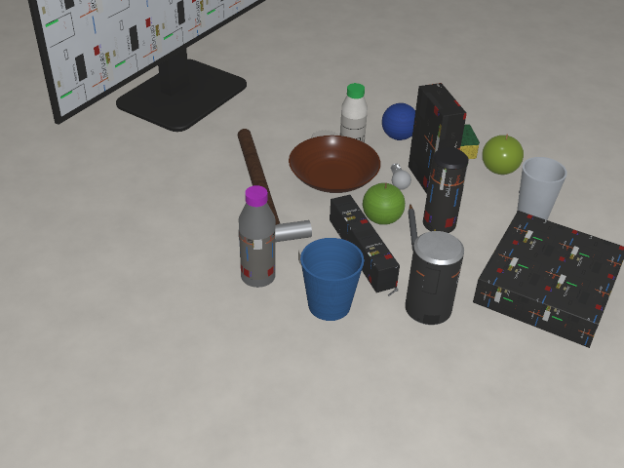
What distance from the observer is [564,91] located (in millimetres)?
1584

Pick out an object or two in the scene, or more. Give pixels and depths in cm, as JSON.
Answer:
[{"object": "cup", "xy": [331, 265], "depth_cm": 111.2}, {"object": "ball", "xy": [399, 121], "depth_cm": 138.8}]

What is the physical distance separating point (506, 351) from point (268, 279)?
0.346 meters

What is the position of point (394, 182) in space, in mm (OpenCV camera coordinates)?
(137, -85, 1309)

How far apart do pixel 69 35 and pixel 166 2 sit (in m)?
0.223

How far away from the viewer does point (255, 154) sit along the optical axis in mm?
1349

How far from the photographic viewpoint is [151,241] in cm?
120.9

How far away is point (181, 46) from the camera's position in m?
1.465

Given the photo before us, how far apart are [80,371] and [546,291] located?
2.071ft

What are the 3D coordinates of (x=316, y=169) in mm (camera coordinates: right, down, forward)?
(8, -111, 1355)

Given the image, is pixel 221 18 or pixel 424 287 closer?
pixel 424 287

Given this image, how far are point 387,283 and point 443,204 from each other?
0.525 ft

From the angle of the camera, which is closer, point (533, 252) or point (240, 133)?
point (533, 252)

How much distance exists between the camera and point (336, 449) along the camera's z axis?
0.938m

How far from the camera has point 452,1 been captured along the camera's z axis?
6.192ft

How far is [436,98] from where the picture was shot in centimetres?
123.9

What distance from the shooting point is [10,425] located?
951 millimetres

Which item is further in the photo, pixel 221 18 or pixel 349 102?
pixel 221 18
